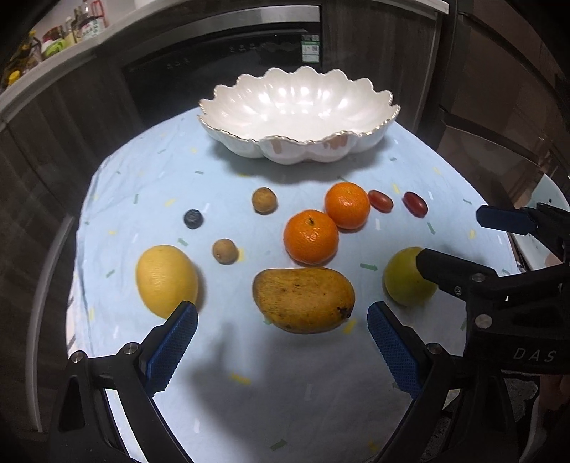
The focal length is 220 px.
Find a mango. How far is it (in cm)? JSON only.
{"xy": [302, 299], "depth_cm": 14.2}
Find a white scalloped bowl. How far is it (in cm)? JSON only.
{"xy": [302, 153], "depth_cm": 20.9}
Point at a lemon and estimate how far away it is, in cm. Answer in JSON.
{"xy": [165, 280], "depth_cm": 14.1}
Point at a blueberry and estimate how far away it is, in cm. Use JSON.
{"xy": [193, 218], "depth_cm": 21.6}
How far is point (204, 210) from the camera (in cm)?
23.3
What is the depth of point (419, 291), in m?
0.136
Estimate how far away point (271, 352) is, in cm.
15.1
